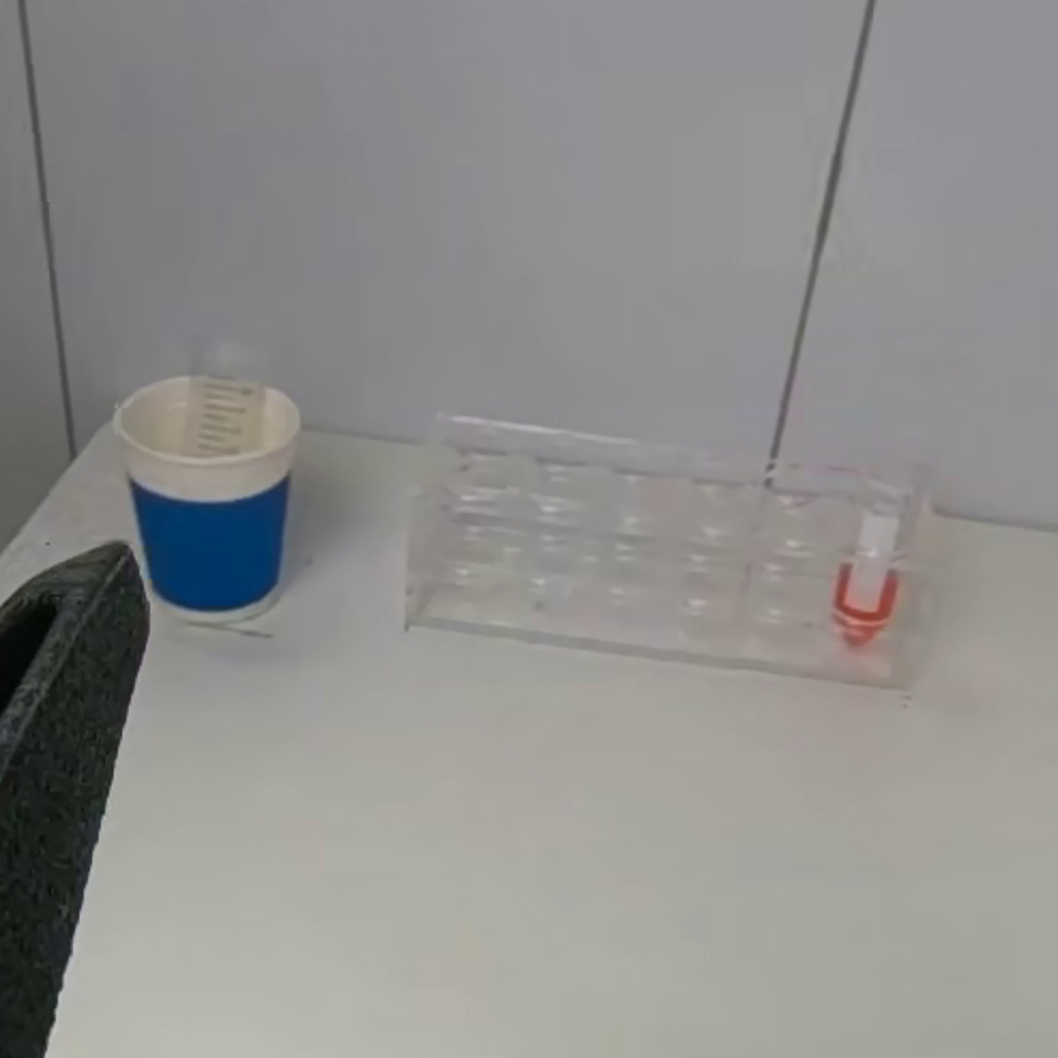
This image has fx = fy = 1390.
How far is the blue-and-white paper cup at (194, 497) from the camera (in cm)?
58.4
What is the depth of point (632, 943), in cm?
50.8
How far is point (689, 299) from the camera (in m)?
0.72
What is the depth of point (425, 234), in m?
0.72
